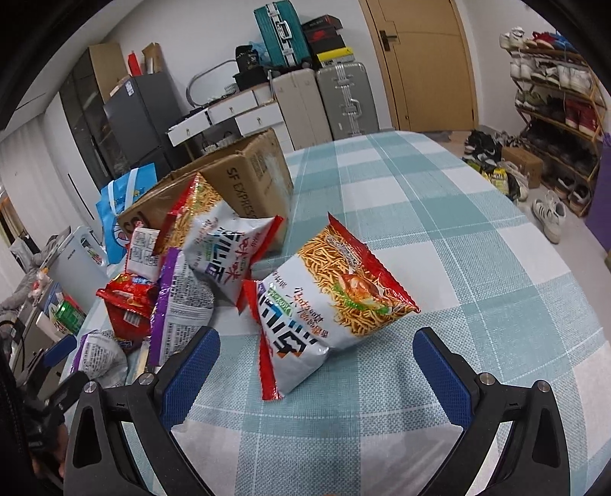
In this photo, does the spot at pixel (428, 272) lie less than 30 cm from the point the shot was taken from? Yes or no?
Yes
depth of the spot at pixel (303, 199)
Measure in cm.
The spot at pixel (303, 199) sits 33.4 cm from the camera.
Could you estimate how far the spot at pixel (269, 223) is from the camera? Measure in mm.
Along the camera's viewing axis, the spot at pixel (269, 223) is 191 mm out.
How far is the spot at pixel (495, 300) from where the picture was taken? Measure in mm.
The spot at pixel (495, 300) sits 141 mm from the camera.
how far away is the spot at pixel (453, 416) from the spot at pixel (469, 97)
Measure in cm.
The spot at pixel (453, 416) lies at a distance from the spot at pixel (469, 97) of about 287.4 cm.
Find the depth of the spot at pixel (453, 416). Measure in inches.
From the lens, the spot at pixel (453, 416) is about 2.4 in away.
